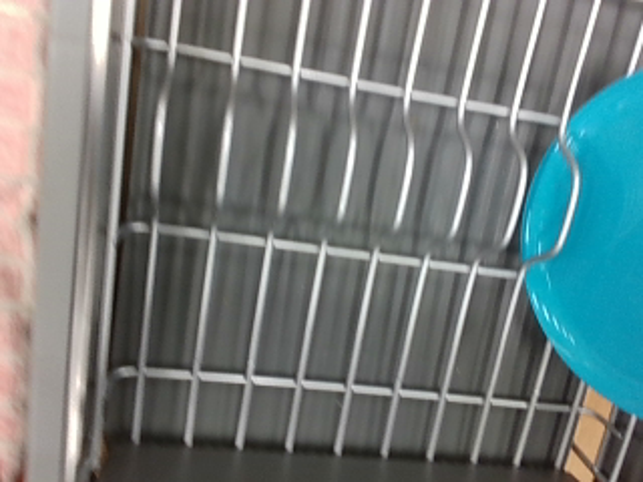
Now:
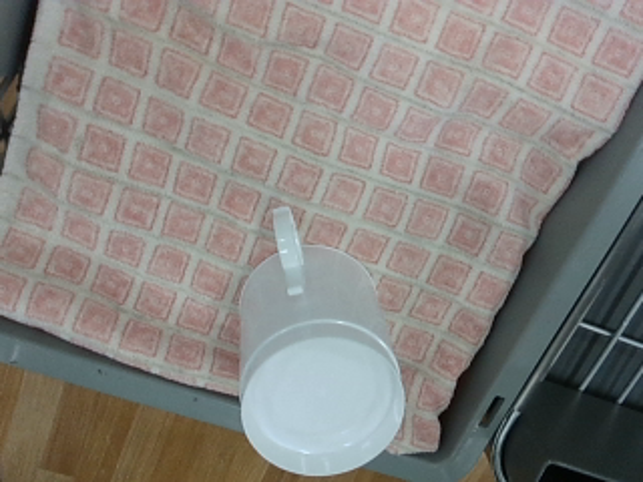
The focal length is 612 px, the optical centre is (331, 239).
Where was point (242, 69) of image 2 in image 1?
out of view
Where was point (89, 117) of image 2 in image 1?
out of view
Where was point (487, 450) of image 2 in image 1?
out of view
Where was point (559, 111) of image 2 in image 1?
out of view
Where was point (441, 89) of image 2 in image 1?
out of view
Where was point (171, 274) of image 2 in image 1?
out of view
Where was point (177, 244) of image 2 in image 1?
out of view
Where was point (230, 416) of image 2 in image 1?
out of view
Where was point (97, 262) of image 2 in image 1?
out of view
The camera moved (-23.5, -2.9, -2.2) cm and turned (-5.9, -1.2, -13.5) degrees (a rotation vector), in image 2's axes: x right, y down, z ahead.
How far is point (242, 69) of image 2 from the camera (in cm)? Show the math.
Match in image 1: out of view, so can't triangulate
Estimated depth: about 27.9 cm
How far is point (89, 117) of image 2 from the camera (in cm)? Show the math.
Match in image 1: out of view, so can't triangulate
Estimated depth: about 27.9 cm
